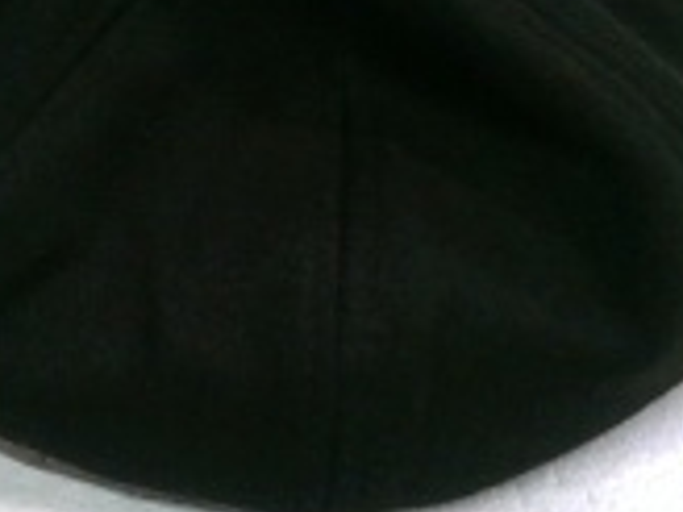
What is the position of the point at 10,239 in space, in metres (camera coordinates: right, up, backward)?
(-0.062, 0.003, -0.163)

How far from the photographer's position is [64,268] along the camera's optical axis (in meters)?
0.167

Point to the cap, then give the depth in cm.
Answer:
(285,147), 16.6 cm

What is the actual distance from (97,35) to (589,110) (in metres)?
0.088

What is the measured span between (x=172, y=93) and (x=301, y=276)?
0.136ft

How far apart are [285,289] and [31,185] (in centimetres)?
5.1

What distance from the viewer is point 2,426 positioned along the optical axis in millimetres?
172

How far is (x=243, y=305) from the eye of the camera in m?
0.163

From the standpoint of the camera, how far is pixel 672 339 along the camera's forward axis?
0.173 metres

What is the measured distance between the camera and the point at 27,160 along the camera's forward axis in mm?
162

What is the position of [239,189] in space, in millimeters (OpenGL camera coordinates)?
(-19, 12, -166)

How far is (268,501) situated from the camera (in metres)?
0.165

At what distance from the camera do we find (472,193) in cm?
16.7

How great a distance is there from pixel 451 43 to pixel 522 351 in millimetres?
56

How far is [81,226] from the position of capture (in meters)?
0.166
